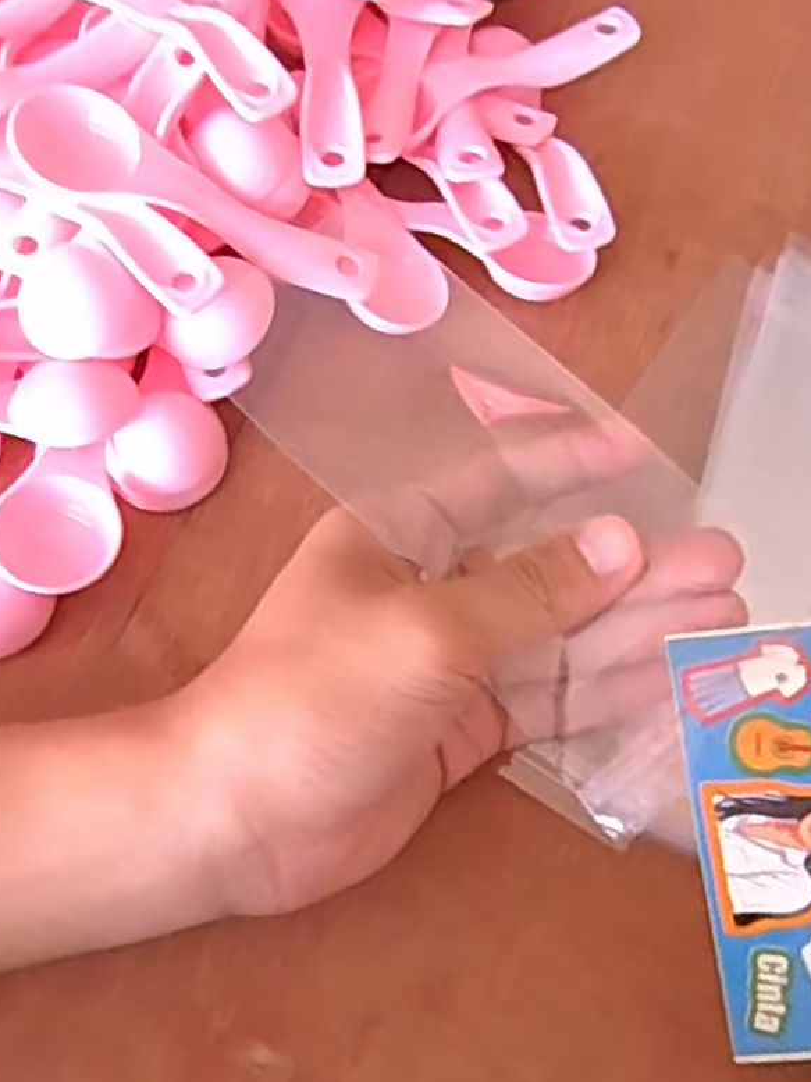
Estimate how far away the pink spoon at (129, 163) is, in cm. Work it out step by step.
Opposite edges: (31, 93), (362, 298)
Real size across the line of sight ≈ 11.6 cm
Size in pixels = √((362 - 31)² + (298 - 93)²) = 389 px
Focal length ≈ 1030 px
Distance from the camera = focal length × real size / size in pixels = 1030 × 11.6 / 389 = 30.7 cm
